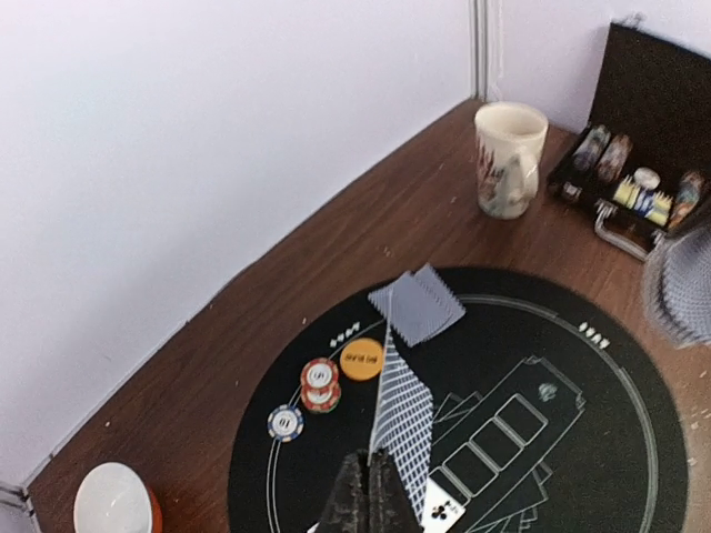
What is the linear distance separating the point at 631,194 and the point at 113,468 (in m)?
0.76

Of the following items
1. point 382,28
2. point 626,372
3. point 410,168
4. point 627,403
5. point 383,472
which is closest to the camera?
point 383,472

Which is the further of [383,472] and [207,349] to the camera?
[207,349]

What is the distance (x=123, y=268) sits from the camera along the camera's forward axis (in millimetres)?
386

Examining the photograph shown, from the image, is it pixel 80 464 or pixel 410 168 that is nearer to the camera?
pixel 80 464

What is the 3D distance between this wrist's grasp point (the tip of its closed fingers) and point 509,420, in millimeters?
291

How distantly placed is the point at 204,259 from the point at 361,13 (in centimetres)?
41.8

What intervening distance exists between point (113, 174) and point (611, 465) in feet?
1.95

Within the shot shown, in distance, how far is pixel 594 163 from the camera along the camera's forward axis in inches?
19.84

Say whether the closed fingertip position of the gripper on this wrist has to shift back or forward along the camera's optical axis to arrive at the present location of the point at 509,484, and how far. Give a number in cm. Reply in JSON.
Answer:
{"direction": "forward", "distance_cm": 20.1}

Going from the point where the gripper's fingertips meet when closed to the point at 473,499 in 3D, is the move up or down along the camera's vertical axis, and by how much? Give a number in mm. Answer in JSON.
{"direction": "down", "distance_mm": 151}

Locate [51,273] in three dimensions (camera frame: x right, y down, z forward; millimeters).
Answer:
(-350, -5, 315)

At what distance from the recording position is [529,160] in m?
0.39

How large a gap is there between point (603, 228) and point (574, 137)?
259 mm

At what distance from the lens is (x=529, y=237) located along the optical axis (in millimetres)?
473

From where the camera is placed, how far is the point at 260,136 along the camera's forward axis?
45.0 cm

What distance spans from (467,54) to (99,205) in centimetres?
72.9

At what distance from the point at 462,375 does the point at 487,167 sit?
0.26m

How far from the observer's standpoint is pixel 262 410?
1.246 ft

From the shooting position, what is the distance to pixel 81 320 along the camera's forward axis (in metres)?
0.36

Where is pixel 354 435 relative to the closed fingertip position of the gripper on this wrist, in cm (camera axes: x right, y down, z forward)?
(-1.2, 10.5, 25.7)

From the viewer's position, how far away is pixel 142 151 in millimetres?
345

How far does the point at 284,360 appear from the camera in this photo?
415 mm

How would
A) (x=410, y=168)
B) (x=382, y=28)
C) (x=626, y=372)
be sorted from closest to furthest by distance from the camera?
(x=626, y=372), (x=382, y=28), (x=410, y=168)

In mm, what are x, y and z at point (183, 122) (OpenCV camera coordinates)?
(-206, -175, 364)

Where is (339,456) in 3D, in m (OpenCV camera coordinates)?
(-0.026, 0.176, 0.338)

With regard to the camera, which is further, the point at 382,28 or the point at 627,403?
the point at 382,28
